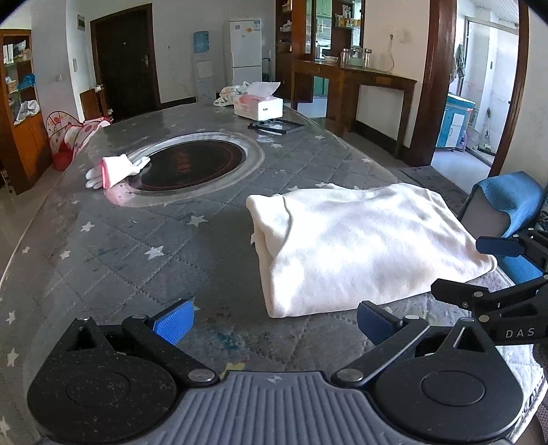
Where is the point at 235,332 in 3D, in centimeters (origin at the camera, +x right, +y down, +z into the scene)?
(-3.3, 7.6, 19.9)

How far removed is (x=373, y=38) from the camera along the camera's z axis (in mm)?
1720

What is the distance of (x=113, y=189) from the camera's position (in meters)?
0.38

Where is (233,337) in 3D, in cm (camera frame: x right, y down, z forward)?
(-3.4, 7.9, 19.5)

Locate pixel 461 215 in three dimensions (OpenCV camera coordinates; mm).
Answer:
(776, -105, 855)

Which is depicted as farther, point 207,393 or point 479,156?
point 479,156

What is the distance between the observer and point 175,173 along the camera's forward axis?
1.374ft

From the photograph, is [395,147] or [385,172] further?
[395,147]

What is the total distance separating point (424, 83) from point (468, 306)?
2.16 metres

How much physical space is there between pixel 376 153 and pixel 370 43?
45.59 inches

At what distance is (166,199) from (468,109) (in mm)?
3253

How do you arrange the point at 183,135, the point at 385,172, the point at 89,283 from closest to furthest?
the point at 89,283 → the point at 385,172 → the point at 183,135

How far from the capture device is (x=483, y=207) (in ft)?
2.38

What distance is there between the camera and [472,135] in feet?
8.20

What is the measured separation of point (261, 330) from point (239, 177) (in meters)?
0.26

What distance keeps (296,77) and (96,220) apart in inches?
88.39

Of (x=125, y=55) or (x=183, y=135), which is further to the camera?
(x=125, y=55)

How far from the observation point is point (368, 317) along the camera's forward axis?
0.392 ft

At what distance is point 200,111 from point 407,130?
188.0 centimetres

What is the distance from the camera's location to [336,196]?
30.6cm

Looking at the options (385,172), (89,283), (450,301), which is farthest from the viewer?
(385,172)

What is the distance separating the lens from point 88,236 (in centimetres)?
28.7

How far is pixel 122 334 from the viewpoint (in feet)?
0.27
